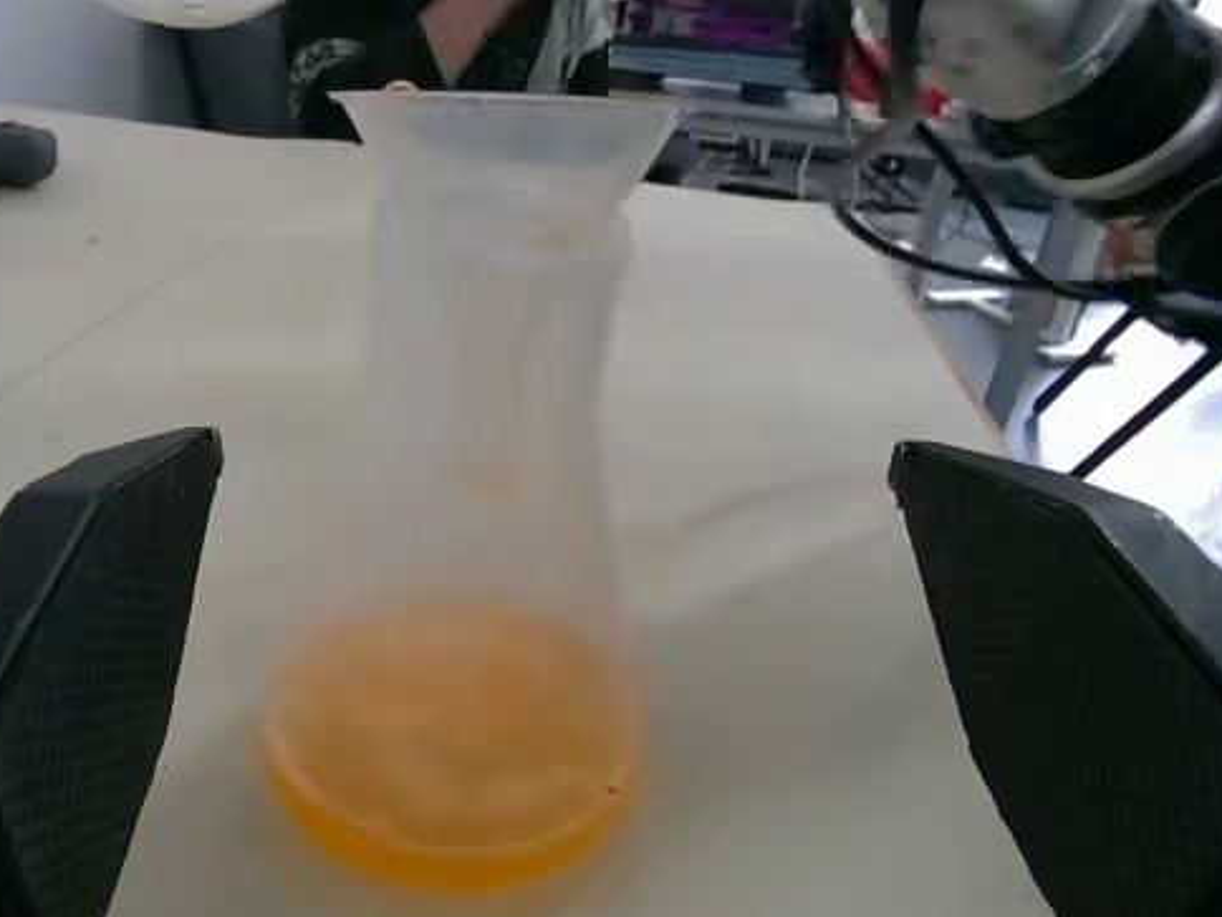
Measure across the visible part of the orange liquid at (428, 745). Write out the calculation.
True size: about 8.3 cm
Edges: (263, 745), (634, 745)
Apparent size = 634 - 263 = 371 px
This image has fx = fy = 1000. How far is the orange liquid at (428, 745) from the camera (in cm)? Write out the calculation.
Depth = focal length * true size / apparent size = 1000 * 8.3 / 371 = 22.4 cm
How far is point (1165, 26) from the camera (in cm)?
27.3
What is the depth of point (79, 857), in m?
0.067
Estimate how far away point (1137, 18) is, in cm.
26.7
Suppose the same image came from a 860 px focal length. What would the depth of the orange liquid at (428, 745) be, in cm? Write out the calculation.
Depth = focal length * true size / apparent size = 860 * 8.3 / 371 = 19.2 cm
